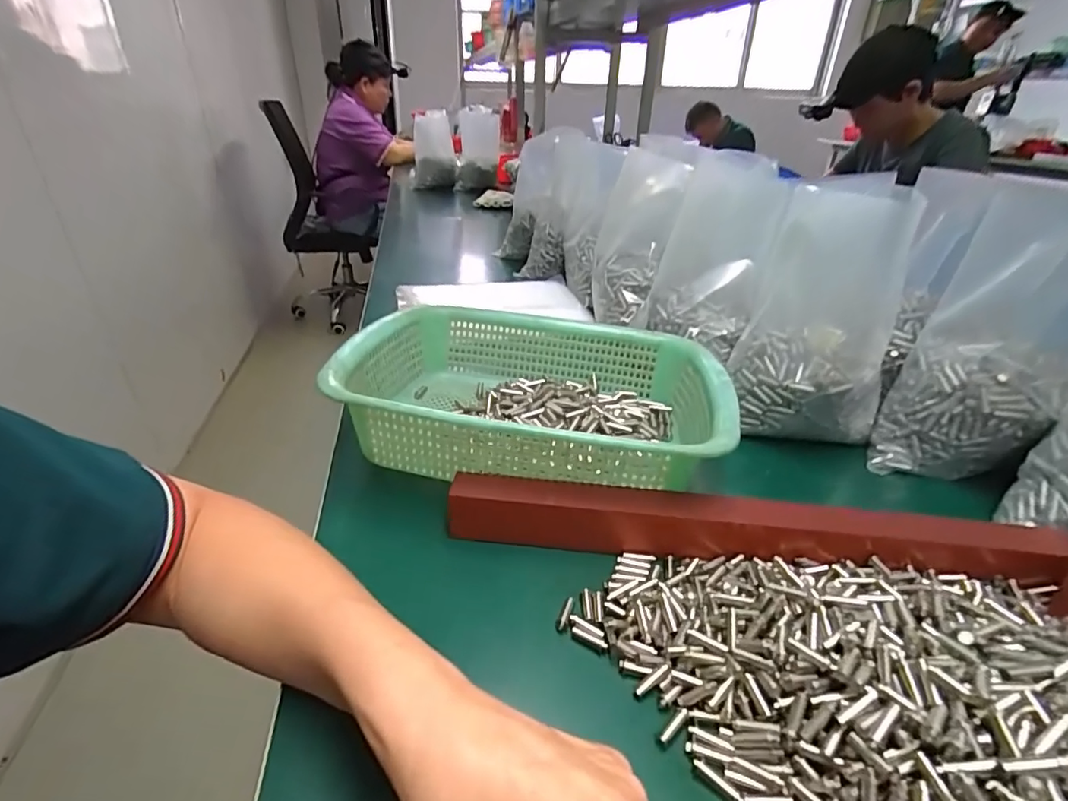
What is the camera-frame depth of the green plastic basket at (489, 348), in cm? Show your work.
Edge pixels: (318, 385), (738, 417)
Actual size across the view: about 35.6 cm
Size in pixels = sqrt((738 - 318)^2 + (417 - 385)^2) = 421 px
Focal length: about 520 px
Distance = focal length * actual size / size in pixels = 520 * 35.6 / 421 = 44.0 cm
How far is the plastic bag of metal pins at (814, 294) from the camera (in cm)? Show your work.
Edge pixels: (850, 175), (790, 439)
Actual size across the view: about 24.4 cm
Size in pixels = sqrt((850 - 790)^2 + (439 - 175)^2) = 271 px
Distance = focal length * actual size / size in pixels = 520 * 24.4 / 271 = 46.8 cm
